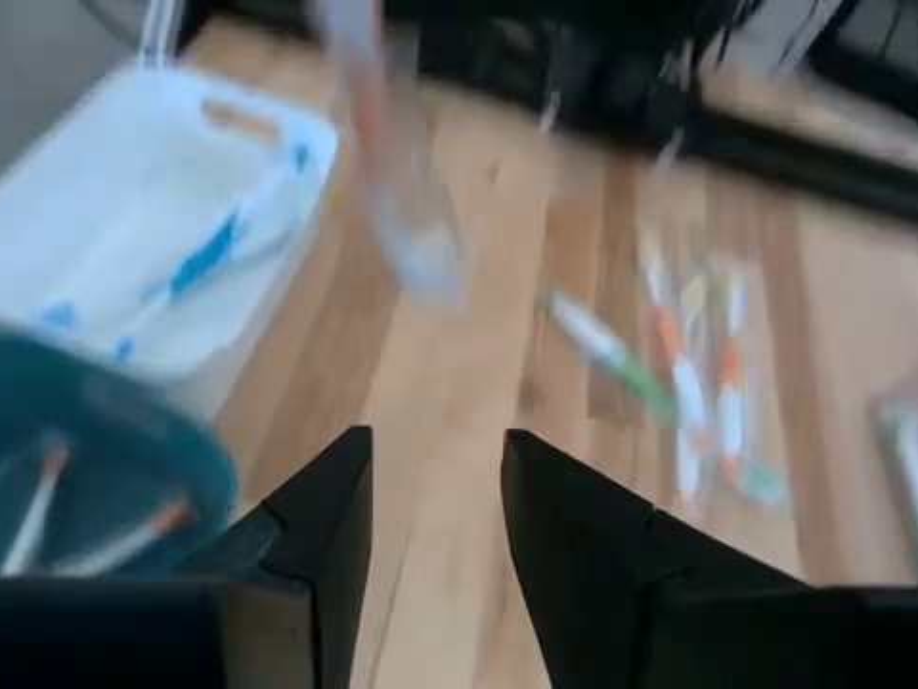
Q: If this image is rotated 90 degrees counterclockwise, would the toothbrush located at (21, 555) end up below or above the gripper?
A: Below.
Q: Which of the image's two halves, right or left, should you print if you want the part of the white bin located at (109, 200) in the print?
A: Left.
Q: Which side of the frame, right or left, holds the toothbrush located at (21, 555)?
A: Left.
